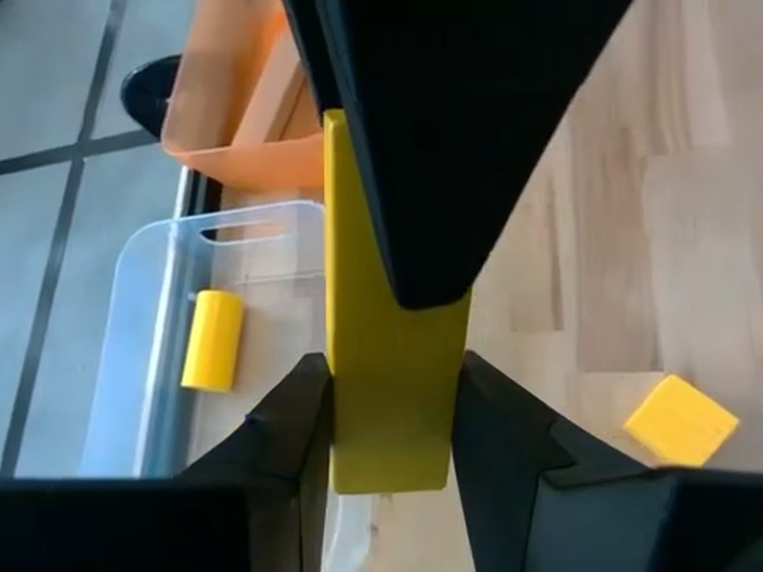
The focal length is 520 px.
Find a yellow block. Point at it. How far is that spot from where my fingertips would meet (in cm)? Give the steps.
Where the fingertips would meet: pixel (389, 381), depth ≈ 11.0 cm
Yellow block: pixel (679, 423), depth ≈ 21.4 cm
Forward = object depth − fingertip depth = 21.4 − 11.0 = 10.4 cm
Right of the fingertips ≈ 13.2 cm
Down from the fingertips ≈ 3.7 cm
Total distance = √(forward² + right² + down²) = √(10.4² + 13.2² + 3.7²) = 17.2 cm
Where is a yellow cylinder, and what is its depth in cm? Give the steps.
Location: (213, 348)
Edge pixels: (206, 389), (222, 290)
Apparent size = √((222 − 206)² + (389 − 290)²) = 100 px
Real size ≈ 6.3 cm
Distance from the camera = focal length × real size / apparent size = 520 × 6.3 / 100 = 32.8 cm
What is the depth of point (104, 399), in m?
0.286
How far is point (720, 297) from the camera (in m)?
0.246
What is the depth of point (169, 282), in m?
0.356
